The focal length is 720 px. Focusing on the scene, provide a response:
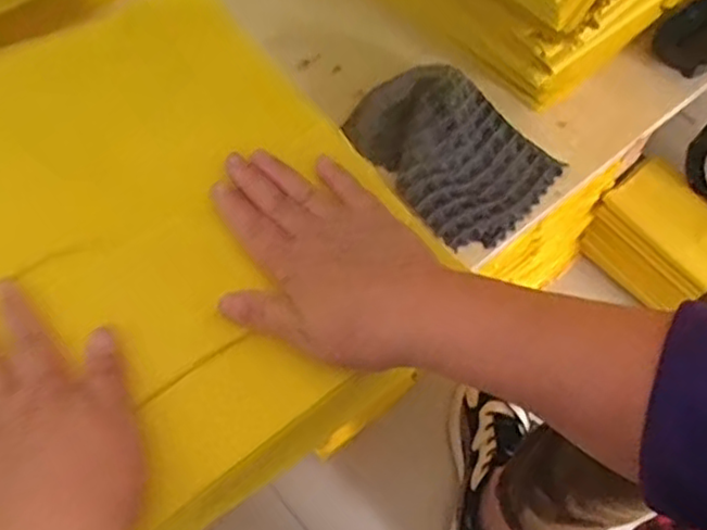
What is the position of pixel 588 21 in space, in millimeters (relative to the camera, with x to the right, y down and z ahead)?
(140, -146, 432)

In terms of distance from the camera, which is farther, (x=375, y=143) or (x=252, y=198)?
(x=375, y=143)

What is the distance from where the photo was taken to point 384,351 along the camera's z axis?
35.3 cm

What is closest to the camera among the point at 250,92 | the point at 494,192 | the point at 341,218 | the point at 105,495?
the point at 105,495

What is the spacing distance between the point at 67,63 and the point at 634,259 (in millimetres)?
716

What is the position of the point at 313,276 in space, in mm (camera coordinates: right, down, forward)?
(-21, 6, 377)

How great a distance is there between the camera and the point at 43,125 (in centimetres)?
43.9

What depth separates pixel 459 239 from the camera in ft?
1.634

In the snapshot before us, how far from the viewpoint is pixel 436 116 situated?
0.519 meters

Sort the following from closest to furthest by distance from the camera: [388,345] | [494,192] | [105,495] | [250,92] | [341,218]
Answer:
[105,495] → [388,345] → [341,218] → [250,92] → [494,192]

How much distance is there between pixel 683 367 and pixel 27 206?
14.41 inches

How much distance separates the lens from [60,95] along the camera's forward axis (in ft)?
1.449

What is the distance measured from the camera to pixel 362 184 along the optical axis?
429mm

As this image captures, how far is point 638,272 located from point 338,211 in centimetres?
62.7

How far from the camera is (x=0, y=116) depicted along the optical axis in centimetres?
43.6

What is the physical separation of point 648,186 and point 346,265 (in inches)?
25.96

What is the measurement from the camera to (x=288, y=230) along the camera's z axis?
0.404 meters

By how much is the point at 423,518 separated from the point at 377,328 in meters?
0.758

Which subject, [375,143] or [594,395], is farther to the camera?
[375,143]

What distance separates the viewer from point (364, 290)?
0.363m

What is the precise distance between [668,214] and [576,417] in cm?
66.5

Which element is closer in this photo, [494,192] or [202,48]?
[202,48]

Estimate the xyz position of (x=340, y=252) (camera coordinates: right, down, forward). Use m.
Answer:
(-0.007, -0.007, 0.385)
